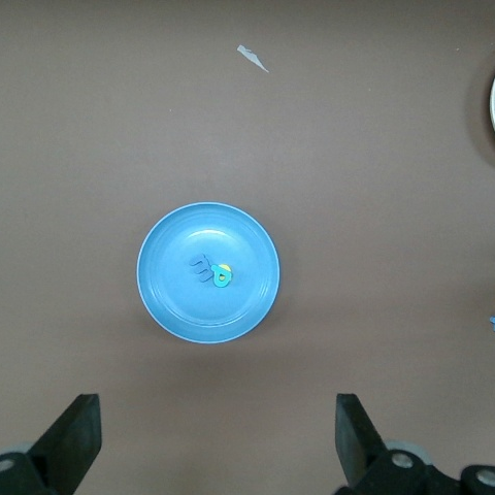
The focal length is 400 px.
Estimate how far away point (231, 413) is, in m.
0.592
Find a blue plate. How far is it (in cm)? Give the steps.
Position in the image: (207, 270)
Opposite edges: (137, 272), (278, 272)
Apparent size = 278 - 137 = 141 px
Actual size ≈ 19.5 cm
Distance from the camera = focal length * actual size / apparent size = 400 * 19.5 / 141 = 55.3 cm
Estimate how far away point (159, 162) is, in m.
0.564
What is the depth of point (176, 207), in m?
0.569
